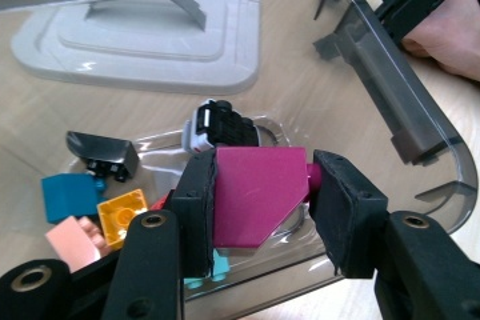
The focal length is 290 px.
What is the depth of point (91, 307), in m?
0.062
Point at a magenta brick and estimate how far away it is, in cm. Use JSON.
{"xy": [259, 196], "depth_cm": 9.7}
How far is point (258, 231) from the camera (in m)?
0.092
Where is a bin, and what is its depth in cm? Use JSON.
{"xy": [427, 127], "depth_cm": 14.0}
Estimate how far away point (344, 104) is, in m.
0.298
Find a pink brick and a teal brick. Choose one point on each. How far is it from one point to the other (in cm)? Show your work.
Pink brick: at (72, 240), depth: about 18.4 cm
Teal brick: at (70, 196), depth: about 19.9 cm
Gap across the image: about 2.8 cm
Depth gap = 19.9 - 18.4 = 1.5 cm
Straight-line distance = sqrt(gap across the image^2 + depth gap^2) = sqrt(2.8^2 + 1.5^2) = 3.2 cm
